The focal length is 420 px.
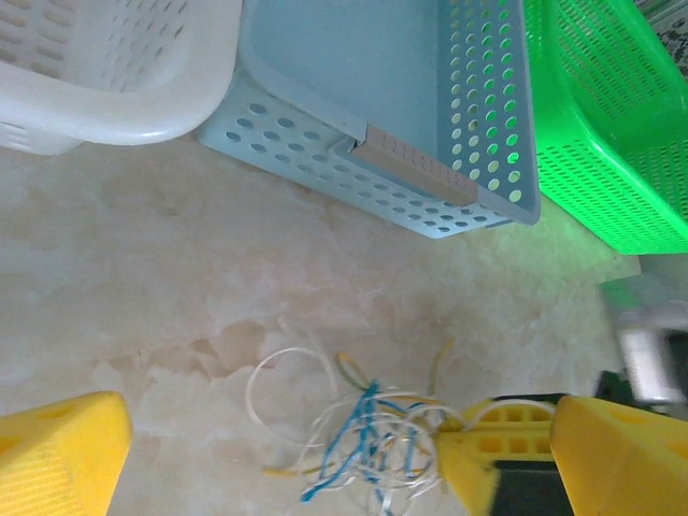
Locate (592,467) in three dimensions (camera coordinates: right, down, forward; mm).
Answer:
(50, 40, 81)

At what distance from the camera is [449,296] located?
0.326 meters

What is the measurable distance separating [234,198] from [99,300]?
3.46 inches

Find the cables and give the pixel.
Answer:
(366, 441)

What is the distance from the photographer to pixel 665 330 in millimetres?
142

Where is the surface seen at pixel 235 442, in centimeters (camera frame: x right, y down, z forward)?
(-5.0, 8.9, 20.7)

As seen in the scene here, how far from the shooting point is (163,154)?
219 millimetres

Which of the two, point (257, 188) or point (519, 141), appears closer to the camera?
point (257, 188)

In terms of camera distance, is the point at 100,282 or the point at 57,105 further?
the point at 100,282

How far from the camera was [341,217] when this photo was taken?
28.0cm

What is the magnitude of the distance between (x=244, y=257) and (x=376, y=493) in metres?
0.158

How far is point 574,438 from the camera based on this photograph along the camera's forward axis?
8.7 cm

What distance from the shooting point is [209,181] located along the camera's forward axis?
0.758ft

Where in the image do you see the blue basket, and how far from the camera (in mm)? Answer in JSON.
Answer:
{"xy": [452, 129], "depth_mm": 346}

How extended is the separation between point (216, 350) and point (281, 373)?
38 millimetres

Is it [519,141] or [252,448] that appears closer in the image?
[252,448]

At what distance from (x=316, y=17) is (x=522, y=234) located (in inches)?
10.59

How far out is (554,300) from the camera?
41.7 cm

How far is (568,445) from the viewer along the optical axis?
8.9cm
